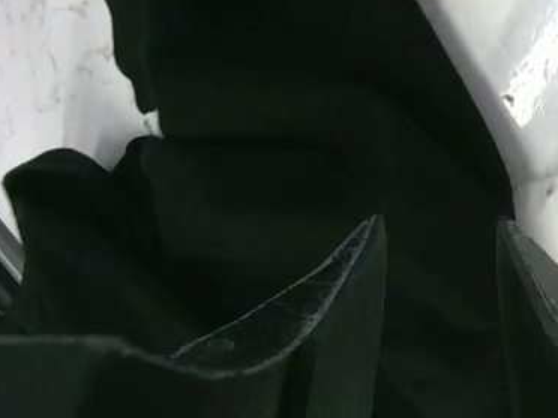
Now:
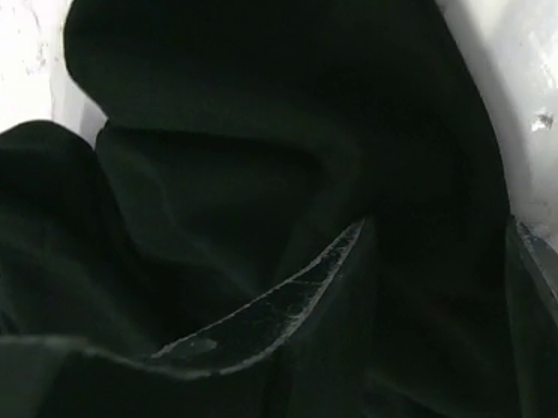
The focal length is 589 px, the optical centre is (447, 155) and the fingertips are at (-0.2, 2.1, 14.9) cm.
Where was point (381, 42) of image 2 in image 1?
[387, 50]
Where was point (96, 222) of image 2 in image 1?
[129, 225]
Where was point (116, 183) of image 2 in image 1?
[159, 182]
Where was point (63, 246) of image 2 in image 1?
[98, 250]
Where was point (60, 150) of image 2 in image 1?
[86, 170]
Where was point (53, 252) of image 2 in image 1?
[89, 256]
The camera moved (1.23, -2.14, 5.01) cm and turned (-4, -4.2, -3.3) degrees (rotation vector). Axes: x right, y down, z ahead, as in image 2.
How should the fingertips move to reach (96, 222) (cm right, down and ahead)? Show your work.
Same point in image 1: (129, 225)
Lens distortion: small
Corrected for the turn = (129, 225) rotated by (4, 4.2, 3.3) degrees = (182, 165)
Disparity in x = 182 - 96 = 86 px
Pixels from centre = 182 - 447 = -265 px
Depth = (focal length × move right - pixels from centre × move ahead) / disparity = (589 × 1.23 - (-265) × 5.01) / 86 = (724.47 - (-1327.65)) / 86 = 2052.12 / 86 = 23.9 cm
Right of the camera = (x - centre x) × depth / focal length = (96 - 447) × 23.9 / 589 = -14.2 cm
Down from the camera = (y - centre y) × depth / focal length = (222 - 155) × 23.9 / 589 = 2.7 cm
Offset = (right, down, depth) - fingertips = (-14.2, 2.7, 23.9) - (-0.2, 2.1, 14.9) = (-14.0, 0.6, 9.0) cm
Between the fingers? no
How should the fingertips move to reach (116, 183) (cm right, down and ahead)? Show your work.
Same point in image 1: (159, 182)
Lens distortion: small
Corrected for the turn = (159, 182) rotated by (4, 4.2, 3.3) degrees = (211, 126)
Disparity in x = 211 - 116 = 95 px
Pixels from centre = 211 - 447 = -236 px
Depth = (focal length × move right - pixels from centre × move ahead) / disparity = (589 × 1.23 - (-236) × 5.01) / 95 = (724.47 - (-1182.36)) / 95 = 1906.83 / 95 = 20.1 cm
Right of the camera ≈ -11.5 cm
Down from the camera ≈ 1.0 cm
Offset = (right, down, depth) - fingertips = (-11.5, 1.0, 20.1) - (-0.2, 2.1, 14.9) = (-11.3, -1.1, 5.2) cm
Between the fingers? no
